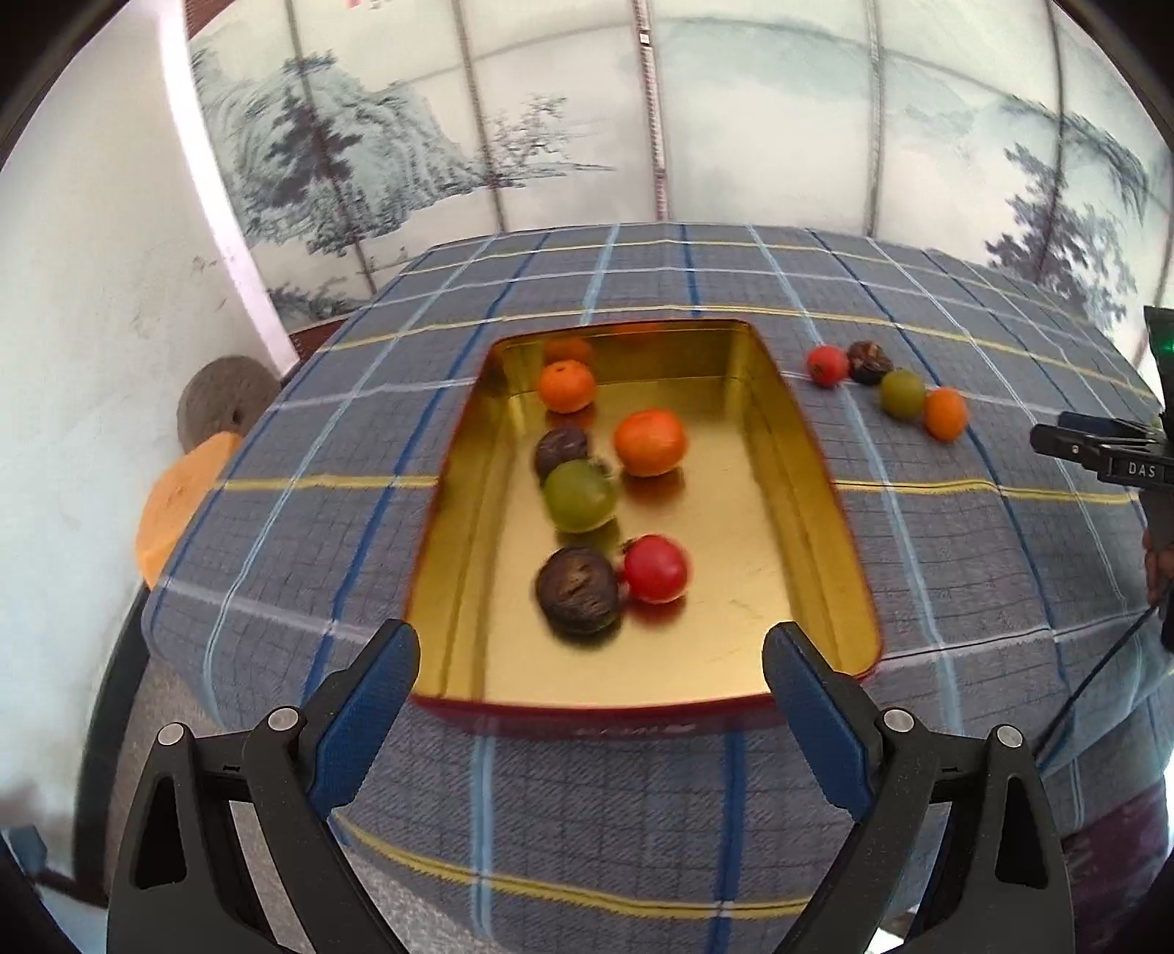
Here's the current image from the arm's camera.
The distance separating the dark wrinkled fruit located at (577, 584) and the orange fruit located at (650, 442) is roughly 88 millimetres.
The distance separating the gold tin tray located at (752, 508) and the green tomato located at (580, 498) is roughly 94 millimetres.
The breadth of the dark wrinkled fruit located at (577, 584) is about 35 millimetres.
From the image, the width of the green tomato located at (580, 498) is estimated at 34 millimetres.
